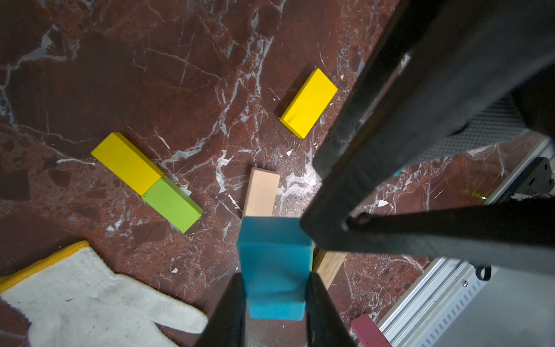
### Across, is the blue block at column 274, row 245 bigger than 0.01 m?
yep

